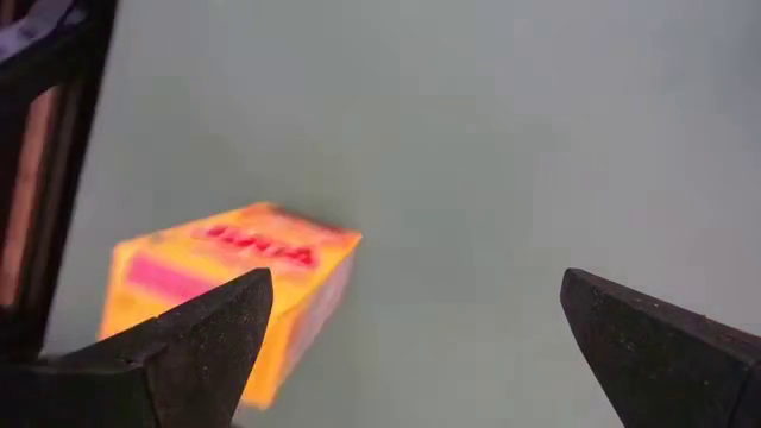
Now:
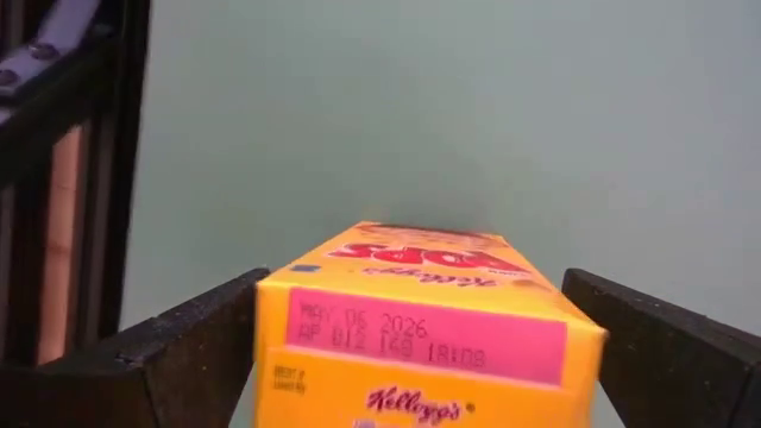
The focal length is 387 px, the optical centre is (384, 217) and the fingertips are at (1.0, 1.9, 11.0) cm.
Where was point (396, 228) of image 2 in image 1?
[281, 215]
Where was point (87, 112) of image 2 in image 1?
[62, 76]
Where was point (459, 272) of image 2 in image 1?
[258, 262]
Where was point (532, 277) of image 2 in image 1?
[307, 274]
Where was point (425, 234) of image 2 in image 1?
[294, 224]
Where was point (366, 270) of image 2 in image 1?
[195, 249]
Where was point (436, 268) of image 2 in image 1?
[247, 256]
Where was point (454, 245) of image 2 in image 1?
[301, 238]
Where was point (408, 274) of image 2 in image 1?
[221, 257]
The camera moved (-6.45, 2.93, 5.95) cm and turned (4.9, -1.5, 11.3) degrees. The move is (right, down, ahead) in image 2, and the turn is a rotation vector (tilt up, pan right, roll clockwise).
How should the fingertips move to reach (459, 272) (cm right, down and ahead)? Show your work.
Match in image 1: (258, 262)
Lens distortion: small
Without the rotation = (258, 262) rotated by (-4.9, 1.5, -11.3) degrees = (282, 318)
Parallax in x = 282 - 459 = -177 px
Pixels from centre = 282 - 384 = -102 px
Depth = (focal length * move right - pixels from centre * move ahead) / parallax = (387 * (-6.45) - (-102) * 5.95) / (-177) = (-2496.15 - (-606.9)) / (-177) = -1889.25 / (-177) = 10.7 cm
Right of the camera = (x - centre x) * depth / focal length = (459 - 384) * 10.7 / 387 = 2.1 cm
Down from the camera = (y - centre y) * depth / focal length = (272 - 217) * 10.7 / 387 = 1.5 cm
From the fingertips = (right, down, depth) - fingertips = (2.1, 1.5, 10.7) - (1.0, 1.9, 11.0) = (1.1, -0.4, -0.3) cm
Would the fingertips close on that exact spot? yes
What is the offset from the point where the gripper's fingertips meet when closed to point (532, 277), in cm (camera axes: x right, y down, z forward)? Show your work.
Match in image 1: (307, 274)
Lens distortion: small
Without the rotation = (307, 274) rotated by (-4.9, 1.5, -11.3) degrees = (332, 321)
Parallax in x = 332 - 532 = -200 px
Pixels from centre = 332 - 384 = -52 px
Depth = (focal length * move right - pixels from centre * move ahead) / parallax = (387 * (-6.45) - (-52) * 5.95) / (-200) = (-2496.15 - (-309.4)) / (-200) = -2186.75 / (-200) = 10.9 cm
Right of the camera = (x - centre x) * depth / focal length = (532 - 384) * 10.9 / 387 = 4.2 cm
Down from the camera = (y - centre y) * depth / focal length = (277 - 217) * 10.9 / 387 = 1.7 cm
From the fingertips = (right, down, depth) - fingertips = (4.2, 1.7, 10.9) - (1.0, 1.9, 11.0) = (3.2, -0.2, -0.1) cm
Would the fingertips close on that exact spot? maybe
